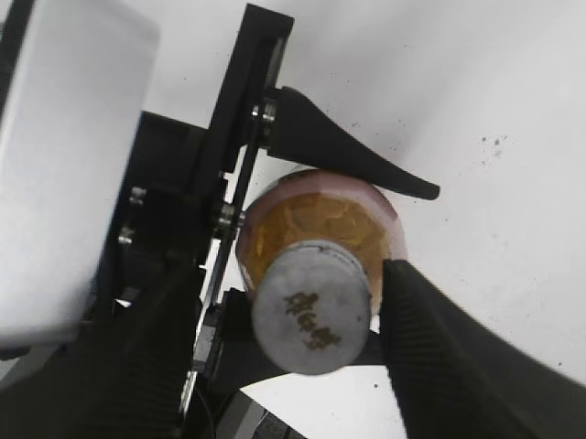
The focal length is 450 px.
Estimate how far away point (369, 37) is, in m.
0.31
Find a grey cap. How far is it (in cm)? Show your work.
Location: (312, 302)
Endpoints: (311, 240), (311, 374)
Span in the image = 374 - 240 = 134 px
True span: about 3.5 cm
Distance = focal length * true span / span in the image = 450 * 3.5 / 134 = 11.8 cm
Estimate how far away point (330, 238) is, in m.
0.15
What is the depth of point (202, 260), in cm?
15.9
